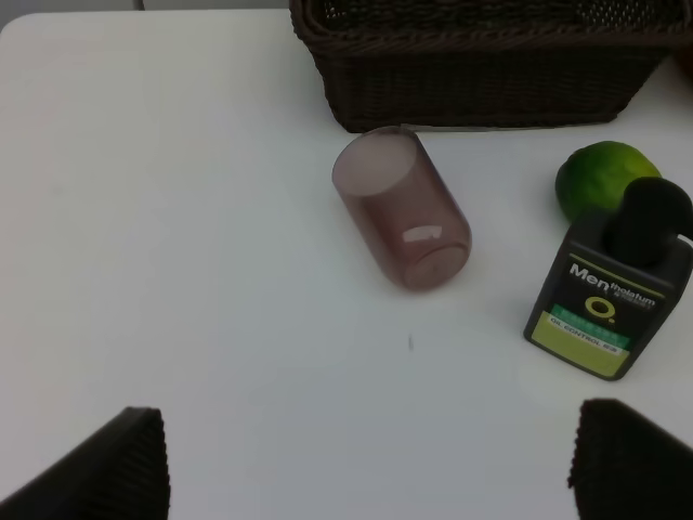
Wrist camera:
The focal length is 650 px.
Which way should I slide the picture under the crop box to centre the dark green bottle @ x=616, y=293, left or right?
Left.
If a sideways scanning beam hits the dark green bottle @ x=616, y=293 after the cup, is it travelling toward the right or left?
Right.
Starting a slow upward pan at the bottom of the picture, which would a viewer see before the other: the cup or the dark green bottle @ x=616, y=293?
The dark green bottle.
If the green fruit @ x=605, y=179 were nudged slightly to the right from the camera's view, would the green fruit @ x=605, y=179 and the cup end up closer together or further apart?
Further apart.
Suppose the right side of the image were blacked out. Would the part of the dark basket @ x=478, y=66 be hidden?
Yes.
